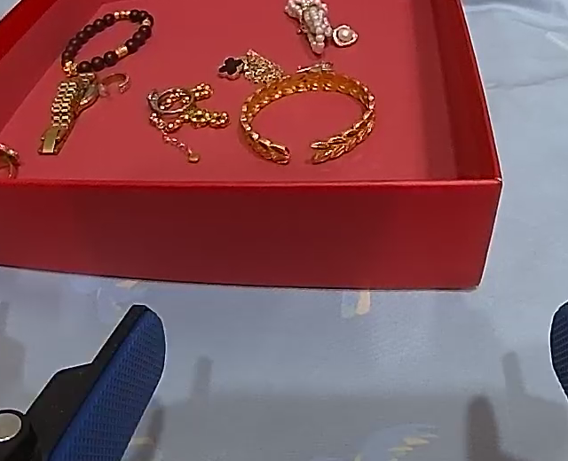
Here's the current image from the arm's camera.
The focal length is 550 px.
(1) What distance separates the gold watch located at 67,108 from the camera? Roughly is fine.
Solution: 0.26 metres.
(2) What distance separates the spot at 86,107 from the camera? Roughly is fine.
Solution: 0.27 metres.
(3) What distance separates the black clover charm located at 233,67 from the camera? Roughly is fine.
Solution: 0.27 metres.
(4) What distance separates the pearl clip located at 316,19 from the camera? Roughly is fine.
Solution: 0.27 metres.
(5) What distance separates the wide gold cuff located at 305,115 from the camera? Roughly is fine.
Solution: 0.24 metres.
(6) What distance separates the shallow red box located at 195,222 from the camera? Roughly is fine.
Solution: 0.16 metres.
